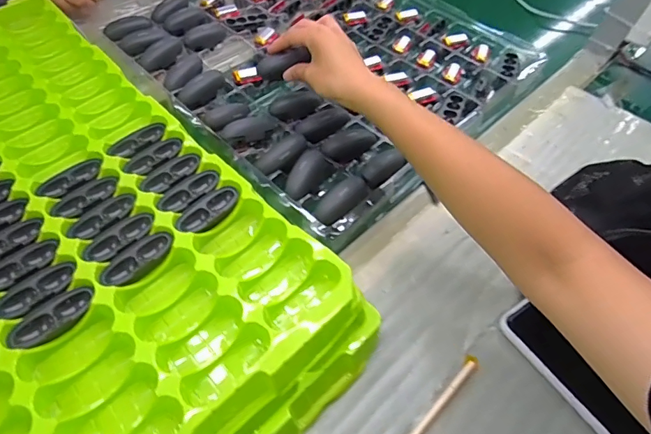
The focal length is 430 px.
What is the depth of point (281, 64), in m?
0.472
